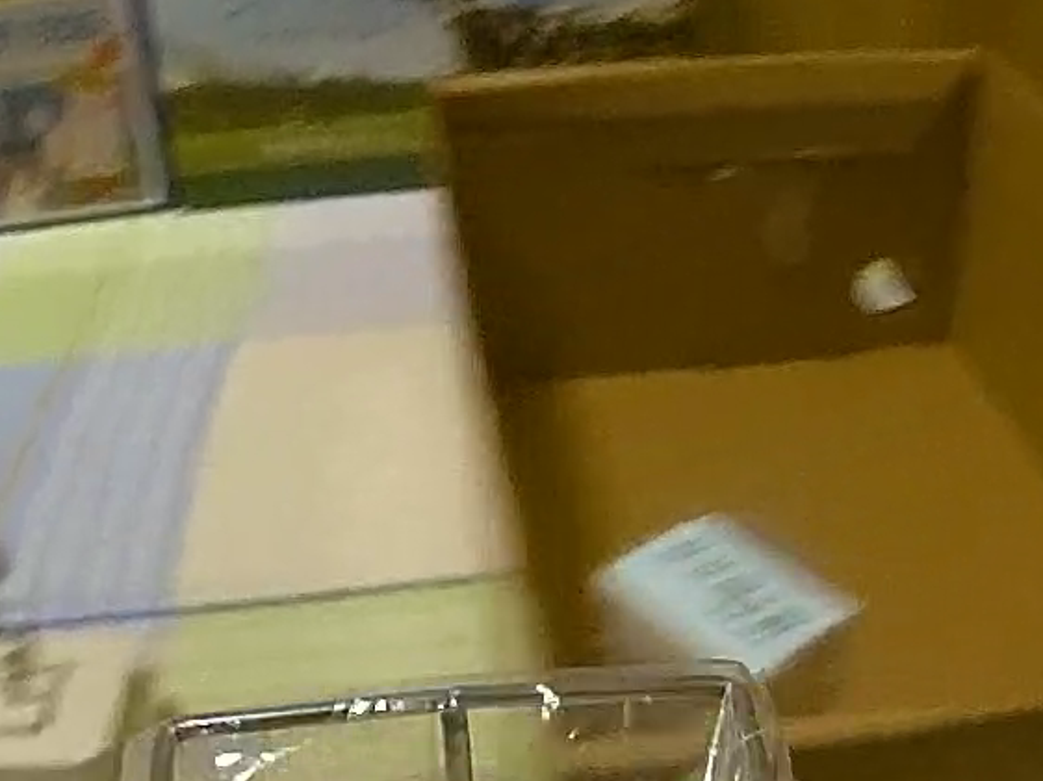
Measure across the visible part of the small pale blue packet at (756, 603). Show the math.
Physical size ≈ 4.7 cm
Endpoints: (595, 576), (855, 620)
Apparent size = sqrt((855 - 595)^2 + (620 - 576)^2) = 264 px
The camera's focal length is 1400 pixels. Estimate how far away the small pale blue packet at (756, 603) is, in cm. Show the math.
Distance from the camera = focal length * physical size / apparent size = 1400 * 4.7 / 264 = 24.9 cm
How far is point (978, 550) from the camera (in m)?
0.449
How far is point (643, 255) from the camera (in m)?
0.516
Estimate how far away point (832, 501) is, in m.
0.475
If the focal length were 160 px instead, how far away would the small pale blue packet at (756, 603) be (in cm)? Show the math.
Distance from the camera = focal length * physical size / apparent size = 160 * 4.7 / 264 = 2.8 cm
